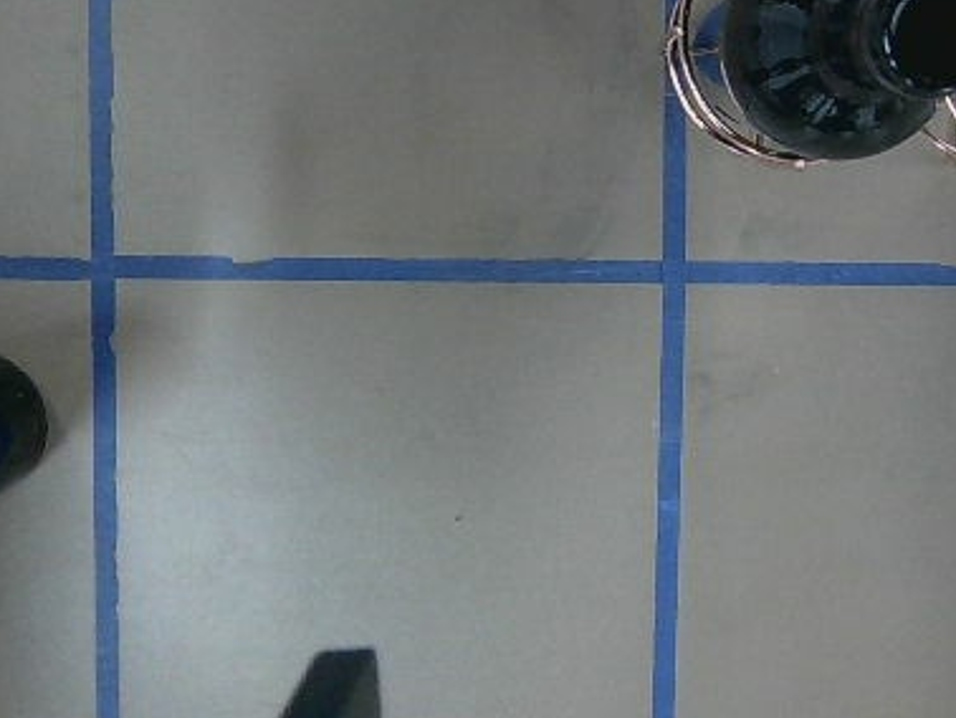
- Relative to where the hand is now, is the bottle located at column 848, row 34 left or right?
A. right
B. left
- A
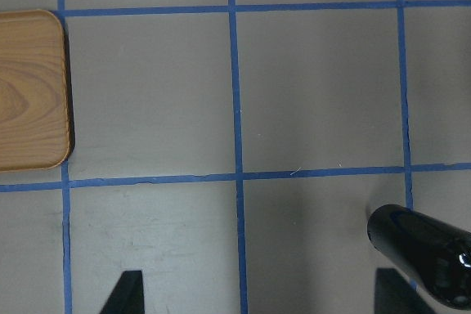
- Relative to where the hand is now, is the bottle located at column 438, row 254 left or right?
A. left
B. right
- B
